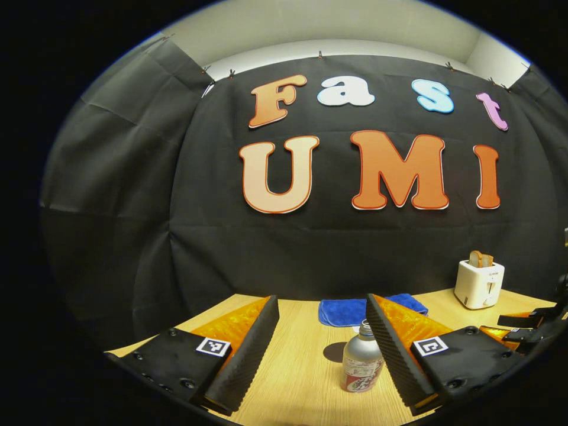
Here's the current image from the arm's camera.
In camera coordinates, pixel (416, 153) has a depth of 481 mm.
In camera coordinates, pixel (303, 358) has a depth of 280 mm.
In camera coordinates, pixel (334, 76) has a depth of 626 mm.
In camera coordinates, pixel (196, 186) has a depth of 719 mm.
